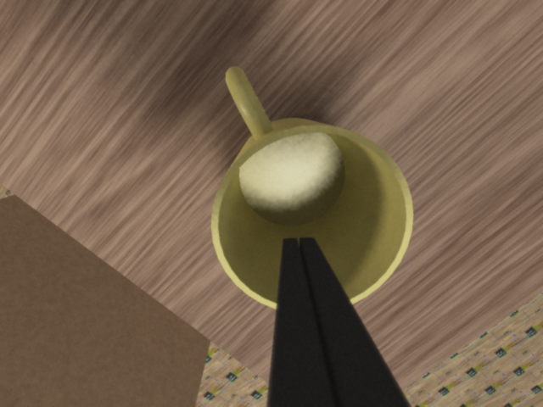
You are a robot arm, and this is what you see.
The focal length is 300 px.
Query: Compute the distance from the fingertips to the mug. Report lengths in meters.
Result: 0.140
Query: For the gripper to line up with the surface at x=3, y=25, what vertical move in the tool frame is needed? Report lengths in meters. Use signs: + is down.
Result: -0.088
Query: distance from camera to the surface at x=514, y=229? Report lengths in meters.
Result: 0.258
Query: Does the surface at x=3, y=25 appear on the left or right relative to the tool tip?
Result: left
